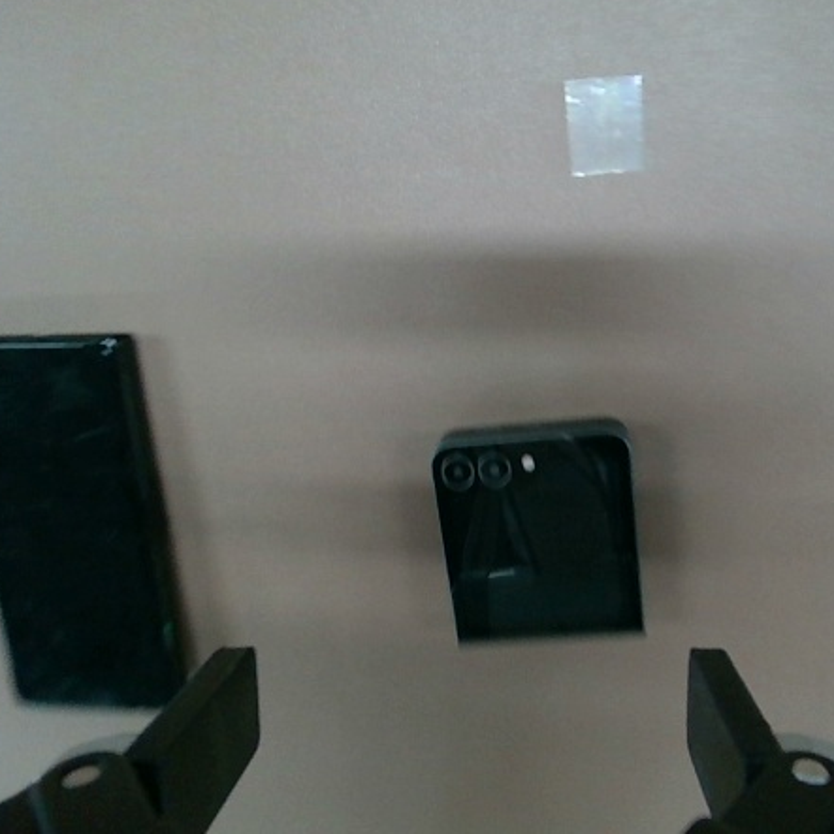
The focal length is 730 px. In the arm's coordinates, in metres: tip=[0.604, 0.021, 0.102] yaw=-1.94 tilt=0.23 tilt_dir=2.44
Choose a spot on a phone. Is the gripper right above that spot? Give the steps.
Phone: at (48, 405)
Spot straight below the gripper: (511, 482)
Gap right in the image: about -0.173 m
Gap up in the image: about 0.026 m
Image right, in the arm's axes = (cos(yaw), sin(yaw)) = (cos(-1.94), sin(-1.94)) = (-0.361, -0.933)
Image up, in the arm's axes = (-sin(yaw), cos(yaw)) = (0.933, -0.361)
Move = gap right * image right + gap up * image up = -0.173 * (-0.361, -0.933) + 0.026 * (0.933, -0.361) = (0.087, 0.152) m
New position = tip + move = (0.604, 0.021) + (0.087, 0.152) = (0.691, 0.173) m
Distance to move = sqrt(0.087^2 + 0.152^2) = 0.175 m
Lined up (within 0.02 m)? 0.175 >= 0.02, so no
